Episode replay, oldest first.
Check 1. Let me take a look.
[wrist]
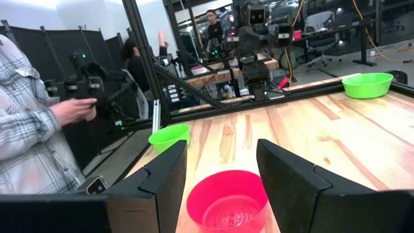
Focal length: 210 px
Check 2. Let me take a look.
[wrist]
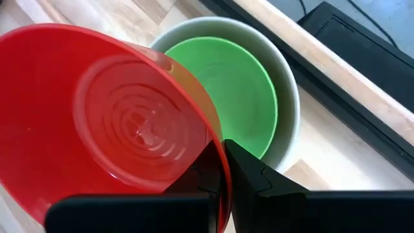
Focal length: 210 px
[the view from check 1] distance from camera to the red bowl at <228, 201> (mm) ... 353
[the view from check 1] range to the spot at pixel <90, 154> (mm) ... 3082
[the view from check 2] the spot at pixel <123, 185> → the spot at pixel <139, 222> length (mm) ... 118
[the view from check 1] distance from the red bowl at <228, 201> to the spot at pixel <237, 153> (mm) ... 159
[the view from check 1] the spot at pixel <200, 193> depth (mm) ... 339
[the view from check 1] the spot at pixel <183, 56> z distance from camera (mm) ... 2089
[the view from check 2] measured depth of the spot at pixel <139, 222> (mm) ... 34
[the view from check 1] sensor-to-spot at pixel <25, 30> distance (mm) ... 2458
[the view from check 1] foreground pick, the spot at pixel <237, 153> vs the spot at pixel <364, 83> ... spot at pixel <237, 153>
